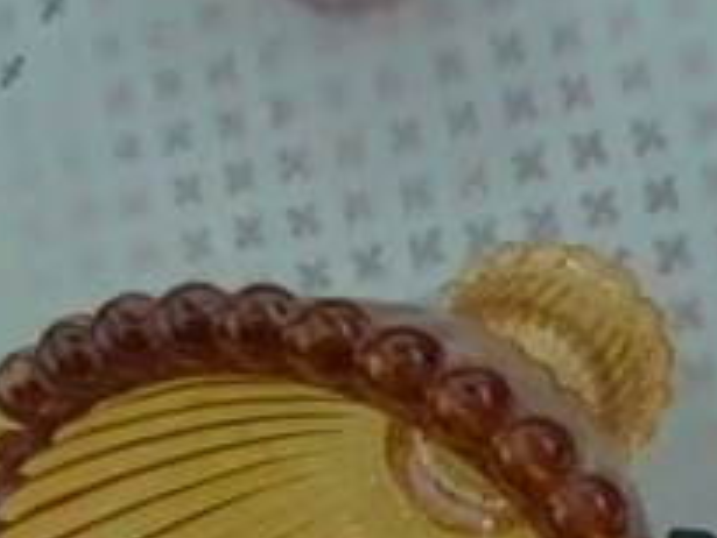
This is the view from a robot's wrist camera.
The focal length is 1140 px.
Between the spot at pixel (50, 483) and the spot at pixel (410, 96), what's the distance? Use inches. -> 5.1 inches
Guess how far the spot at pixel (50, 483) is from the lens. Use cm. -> 11.2 centimetres
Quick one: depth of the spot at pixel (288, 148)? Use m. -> 0.231 metres
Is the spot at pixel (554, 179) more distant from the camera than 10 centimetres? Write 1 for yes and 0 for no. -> 1
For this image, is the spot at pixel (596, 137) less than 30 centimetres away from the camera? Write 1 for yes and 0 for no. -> 1
